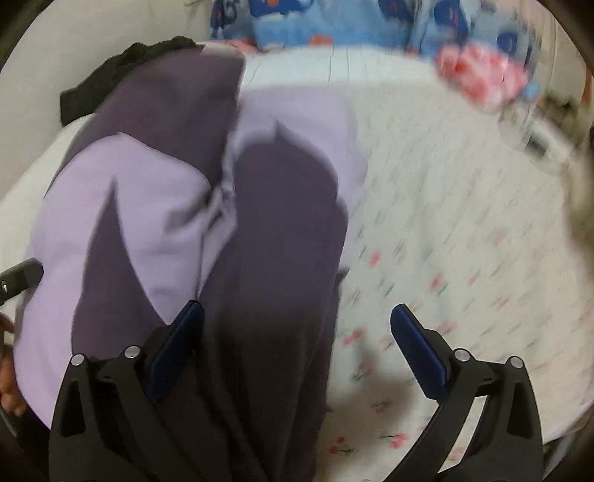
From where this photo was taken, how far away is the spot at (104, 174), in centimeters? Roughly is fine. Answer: 8 centimeters
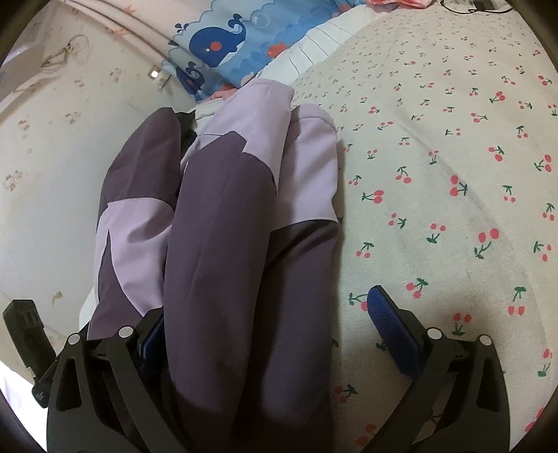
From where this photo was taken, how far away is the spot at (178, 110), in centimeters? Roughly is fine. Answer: 110 centimeters
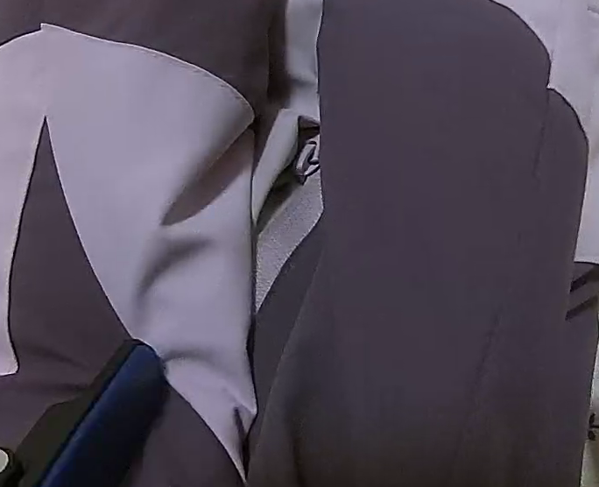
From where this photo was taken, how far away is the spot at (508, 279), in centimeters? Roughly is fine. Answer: 9 centimeters
